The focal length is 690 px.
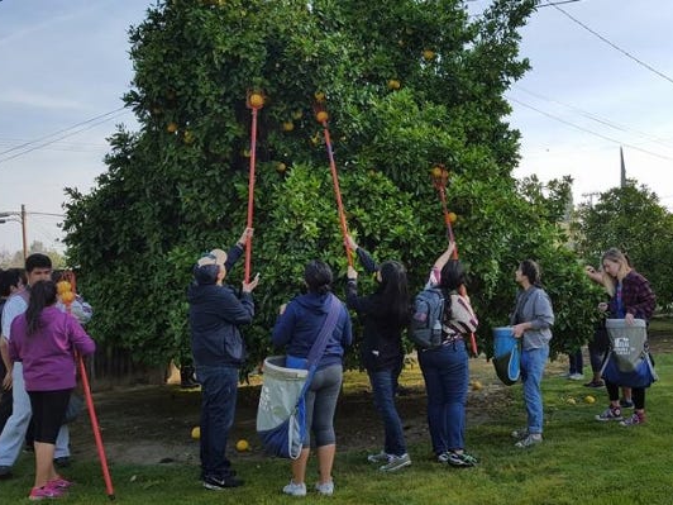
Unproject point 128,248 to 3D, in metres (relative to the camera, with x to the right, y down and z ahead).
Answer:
(-2.34, -0.04, 7.80)

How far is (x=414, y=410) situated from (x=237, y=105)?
4152mm

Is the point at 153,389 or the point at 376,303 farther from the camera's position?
the point at 153,389

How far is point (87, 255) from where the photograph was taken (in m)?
7.90

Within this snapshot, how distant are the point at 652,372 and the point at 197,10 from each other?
18.9ft

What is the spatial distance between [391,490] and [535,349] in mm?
2099

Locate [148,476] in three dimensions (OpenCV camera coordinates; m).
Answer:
(-1.58, 1.88, 5.84)

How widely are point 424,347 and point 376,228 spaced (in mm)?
1401

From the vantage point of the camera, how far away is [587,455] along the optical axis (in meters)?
5.89

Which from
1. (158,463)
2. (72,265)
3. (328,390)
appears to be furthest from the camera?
(72,265)

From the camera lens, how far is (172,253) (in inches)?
269

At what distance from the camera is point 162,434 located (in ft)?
24.7

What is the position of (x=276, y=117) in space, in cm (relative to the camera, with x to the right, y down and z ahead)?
(-61, -136, 700)

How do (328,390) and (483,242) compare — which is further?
(483,242)

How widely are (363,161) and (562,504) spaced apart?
380 centimetres

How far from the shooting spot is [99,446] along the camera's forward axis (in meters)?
5.40

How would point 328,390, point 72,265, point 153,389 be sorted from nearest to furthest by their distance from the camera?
point 328,390
point 72,265
point 153,389

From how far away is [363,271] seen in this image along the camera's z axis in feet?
21.4

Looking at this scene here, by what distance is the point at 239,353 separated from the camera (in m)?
5.38

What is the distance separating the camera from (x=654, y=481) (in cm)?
508

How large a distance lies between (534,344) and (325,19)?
4245mm

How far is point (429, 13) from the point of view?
868cm
